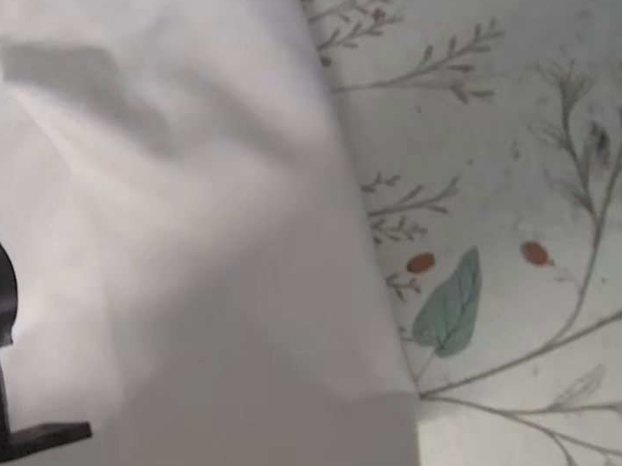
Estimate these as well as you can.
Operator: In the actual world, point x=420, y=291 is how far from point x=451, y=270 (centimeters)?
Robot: 1.1 cm
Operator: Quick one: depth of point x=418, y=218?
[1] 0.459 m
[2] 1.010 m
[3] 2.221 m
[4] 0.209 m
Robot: 4
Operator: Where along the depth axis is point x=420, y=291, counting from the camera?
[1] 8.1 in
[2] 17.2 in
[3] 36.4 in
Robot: 1
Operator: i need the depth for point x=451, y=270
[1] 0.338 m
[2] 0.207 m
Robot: 2
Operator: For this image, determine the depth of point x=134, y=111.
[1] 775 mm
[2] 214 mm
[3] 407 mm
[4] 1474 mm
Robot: 2
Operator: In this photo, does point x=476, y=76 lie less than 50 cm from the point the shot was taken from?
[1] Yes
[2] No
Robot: 1
